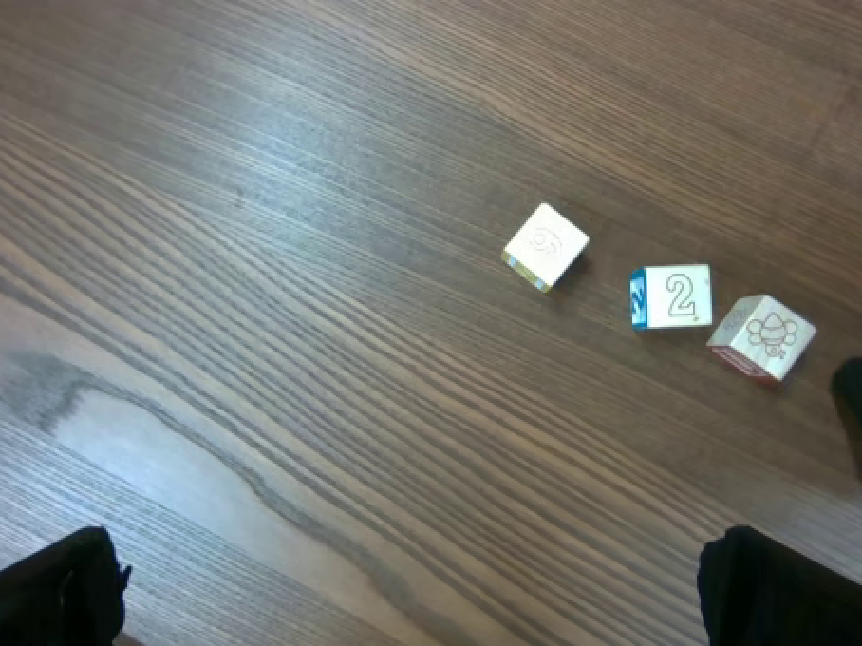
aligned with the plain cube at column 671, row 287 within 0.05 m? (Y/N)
N
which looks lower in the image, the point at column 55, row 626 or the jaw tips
the point at column 55, row 626
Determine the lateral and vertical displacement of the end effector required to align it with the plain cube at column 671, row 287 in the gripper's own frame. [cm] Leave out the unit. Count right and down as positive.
11.9, 3.3
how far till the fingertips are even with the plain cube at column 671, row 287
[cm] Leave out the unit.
20.3
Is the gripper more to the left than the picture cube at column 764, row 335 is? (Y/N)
Y
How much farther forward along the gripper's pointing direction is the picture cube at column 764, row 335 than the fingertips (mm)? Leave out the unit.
189
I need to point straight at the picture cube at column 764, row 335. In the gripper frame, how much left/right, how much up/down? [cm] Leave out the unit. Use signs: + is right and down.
16.1, 5.1
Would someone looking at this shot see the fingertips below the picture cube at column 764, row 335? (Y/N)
Y
